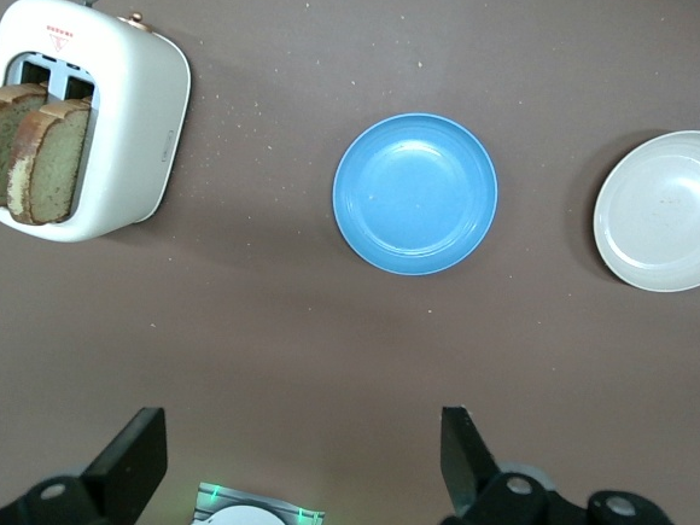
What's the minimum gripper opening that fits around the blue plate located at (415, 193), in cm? 19.9cm
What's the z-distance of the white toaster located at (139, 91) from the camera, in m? 0.442m
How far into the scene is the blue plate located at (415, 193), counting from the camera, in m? 0.583m
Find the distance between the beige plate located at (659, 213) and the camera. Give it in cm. 57.5cm
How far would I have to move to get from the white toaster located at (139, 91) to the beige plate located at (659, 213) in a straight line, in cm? 61.3cm
